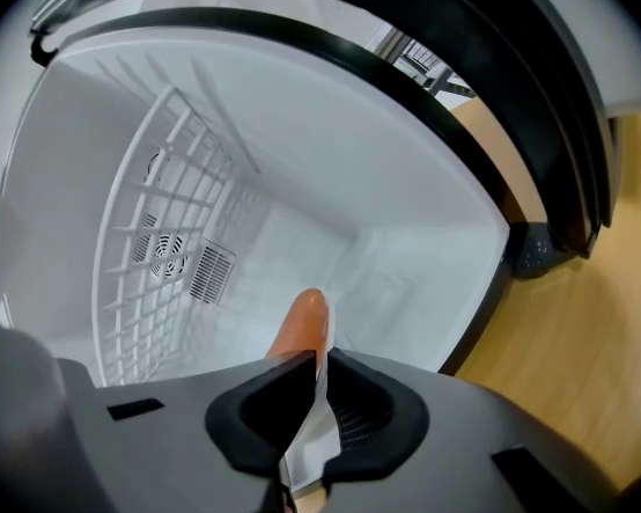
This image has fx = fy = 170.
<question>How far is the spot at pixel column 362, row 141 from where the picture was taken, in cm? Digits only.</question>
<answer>7.1</answer>
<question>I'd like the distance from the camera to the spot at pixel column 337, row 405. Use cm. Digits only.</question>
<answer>8.6</answer>
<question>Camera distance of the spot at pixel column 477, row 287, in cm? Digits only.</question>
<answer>7.1</answer>
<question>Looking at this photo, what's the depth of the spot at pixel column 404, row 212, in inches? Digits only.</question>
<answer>4.4</answer>
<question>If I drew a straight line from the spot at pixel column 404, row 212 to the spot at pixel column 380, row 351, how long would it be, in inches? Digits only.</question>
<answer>3.8</answer>
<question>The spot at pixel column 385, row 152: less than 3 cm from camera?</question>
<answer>no</answer>
